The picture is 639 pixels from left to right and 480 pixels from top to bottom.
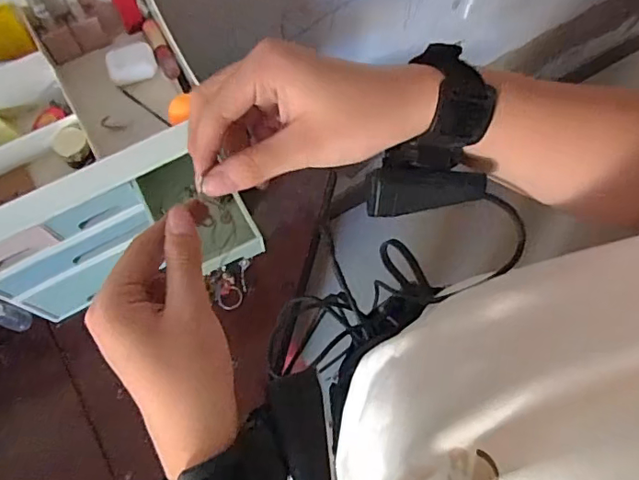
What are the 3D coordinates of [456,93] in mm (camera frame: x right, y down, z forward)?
(74, -79, 284)

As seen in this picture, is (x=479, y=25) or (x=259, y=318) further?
(x=479, y=25)

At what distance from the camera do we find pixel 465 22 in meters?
1.050

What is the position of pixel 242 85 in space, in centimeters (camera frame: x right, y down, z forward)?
(-4.0, -7.9, 26.8)

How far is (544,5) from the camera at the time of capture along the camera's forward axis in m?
1.147

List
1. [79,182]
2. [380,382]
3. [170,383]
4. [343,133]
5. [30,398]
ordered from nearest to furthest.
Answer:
[170,383], [343,133], [380,382], [79,182], [30,398]

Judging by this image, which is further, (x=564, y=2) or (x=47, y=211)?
(x=564, y=2)

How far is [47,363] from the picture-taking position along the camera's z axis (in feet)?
2.479

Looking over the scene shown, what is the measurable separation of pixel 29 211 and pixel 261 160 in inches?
13.19

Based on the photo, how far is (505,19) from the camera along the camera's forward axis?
1.111 m

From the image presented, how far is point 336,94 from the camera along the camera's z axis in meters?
0.275

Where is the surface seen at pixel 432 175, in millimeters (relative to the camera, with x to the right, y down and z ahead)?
(68, -39, 314)

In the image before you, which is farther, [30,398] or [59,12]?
[30,398]

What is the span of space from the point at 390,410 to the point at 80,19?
0.505m

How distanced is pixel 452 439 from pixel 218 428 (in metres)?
0.134

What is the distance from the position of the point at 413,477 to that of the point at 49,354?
637 mm

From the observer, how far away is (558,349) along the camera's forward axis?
0.252 metres

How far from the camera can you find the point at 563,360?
244 millimetres

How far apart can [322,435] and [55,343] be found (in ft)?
2.060

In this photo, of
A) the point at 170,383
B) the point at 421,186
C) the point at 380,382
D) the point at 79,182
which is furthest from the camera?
the point at 79,182

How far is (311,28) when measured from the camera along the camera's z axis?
82.4cm

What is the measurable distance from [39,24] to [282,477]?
524 millimetres

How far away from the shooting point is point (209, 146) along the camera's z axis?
0.279 meters
